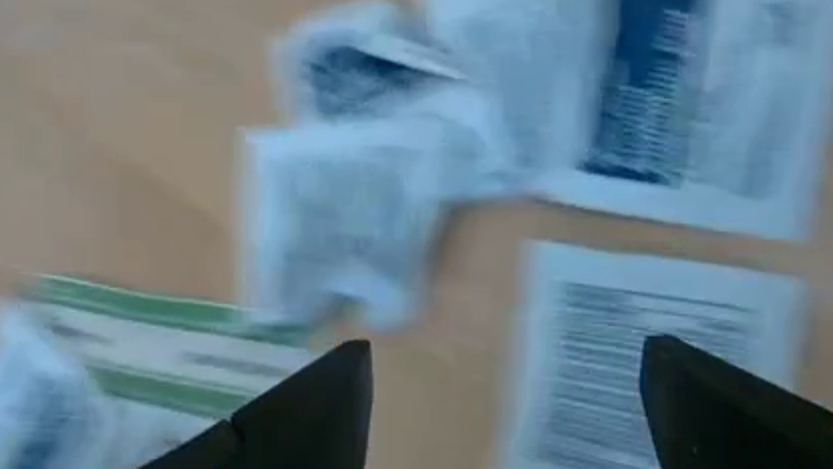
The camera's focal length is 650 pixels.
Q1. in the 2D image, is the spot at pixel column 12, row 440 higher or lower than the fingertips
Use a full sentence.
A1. The spot at pixel column 12, row 440 is lower in the 2D image.

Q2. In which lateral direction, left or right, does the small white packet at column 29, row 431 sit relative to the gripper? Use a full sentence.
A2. To center on the small white packet at column 29, row 431, the arm must translate left.

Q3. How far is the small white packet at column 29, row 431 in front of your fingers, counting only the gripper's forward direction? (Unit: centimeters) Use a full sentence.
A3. Looking down the gripper's axis, the fingertips are behind the small white packet at column 29, row 431 by 4.9 centimeters.

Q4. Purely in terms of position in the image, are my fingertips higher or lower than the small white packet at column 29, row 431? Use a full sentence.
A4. The fingertips are higher in the image.

